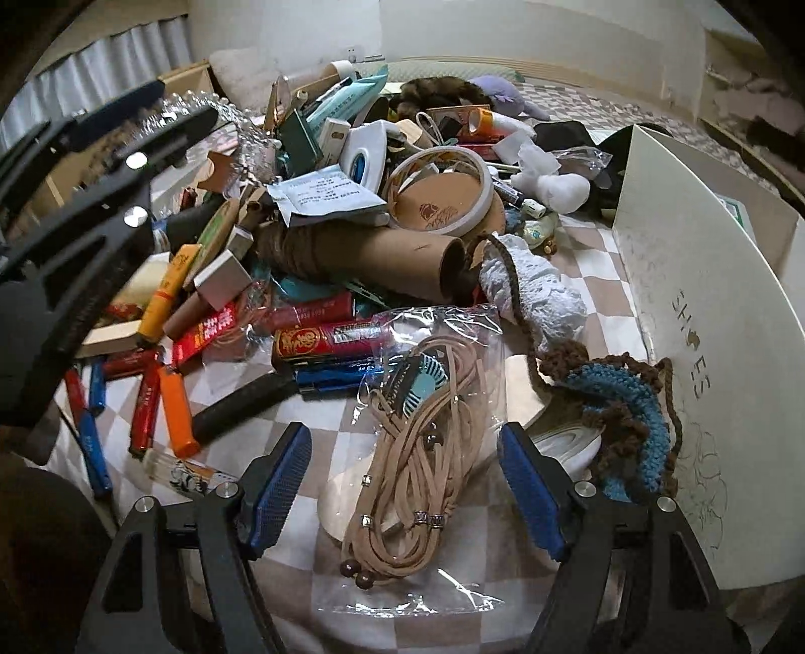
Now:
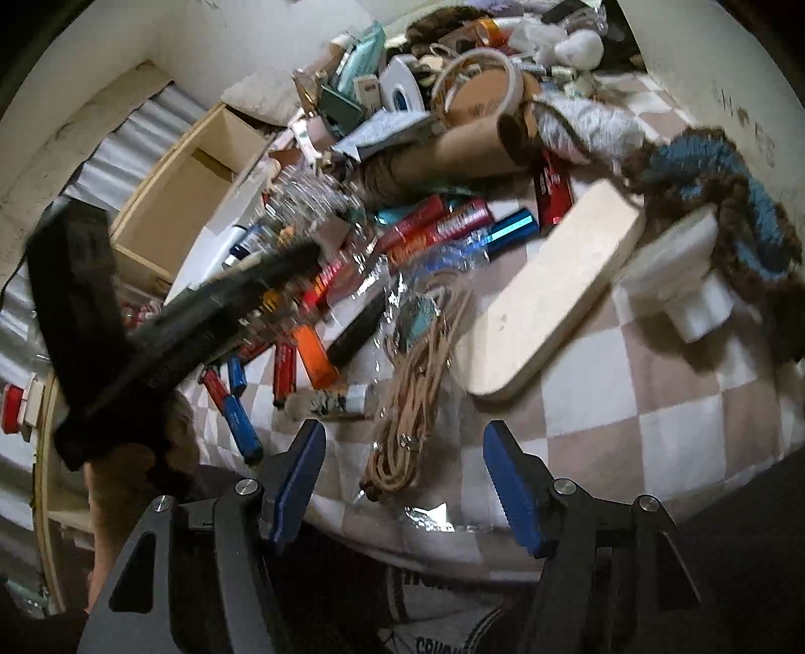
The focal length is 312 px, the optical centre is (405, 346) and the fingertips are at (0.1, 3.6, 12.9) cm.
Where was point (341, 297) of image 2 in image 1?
[220, 359]
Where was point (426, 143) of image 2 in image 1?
[362, 227]
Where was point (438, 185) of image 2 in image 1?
[355, 282]
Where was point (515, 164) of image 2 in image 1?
[442, 296]
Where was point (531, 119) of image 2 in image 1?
[479, 253]
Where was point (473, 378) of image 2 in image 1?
[328, 520]
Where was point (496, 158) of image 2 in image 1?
[427, 285]
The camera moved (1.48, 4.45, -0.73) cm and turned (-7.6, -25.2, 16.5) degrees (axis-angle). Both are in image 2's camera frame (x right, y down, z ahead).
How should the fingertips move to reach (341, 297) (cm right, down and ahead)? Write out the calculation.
Match in image 1: (220, 359)
Lens distortion: too large to triangulate
Estimated depth ≈ 24.2 cm
Right of the camera ≈ -5.1 cm
Down from the camera ≈ -3.9 cm
From the fingertips = (right, down, depth) − fingertips = (-5.1, -3.9, 24.2) − (0.1, 3.6, 12.9) = (-5.2, -7.5, 11.3) cm
Would the fingertips close on that exact spot? no
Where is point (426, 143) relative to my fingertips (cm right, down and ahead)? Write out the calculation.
Match in image 1: (362, 227)
Lens distortion: too large to triangulate
Estimated depth ≈ 18.8 cm
Right of the camera ≈ 1.5 cm
Down from the camera ≈ -14.5 cm
From the fingertips = (right, down, depth) − fingertips = (1.5, -14.5, 18.8) − (0.1, 3.6, 12.9) = (1.4, -18.1, 5.9) cm
Would the fingertips close on that exact spot? no
